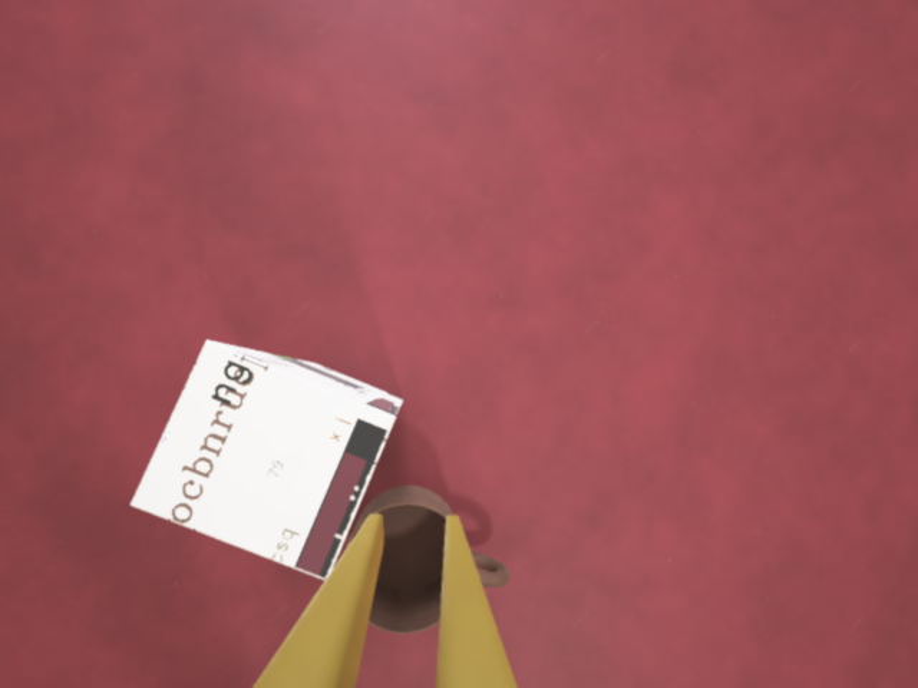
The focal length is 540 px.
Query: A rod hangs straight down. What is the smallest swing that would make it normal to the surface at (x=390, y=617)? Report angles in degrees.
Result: 89 deg
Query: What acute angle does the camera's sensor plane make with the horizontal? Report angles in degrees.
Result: 7 deg
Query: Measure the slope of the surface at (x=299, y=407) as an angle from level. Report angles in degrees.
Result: 0 deg
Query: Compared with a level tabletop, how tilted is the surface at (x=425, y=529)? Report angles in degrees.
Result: 0 deg
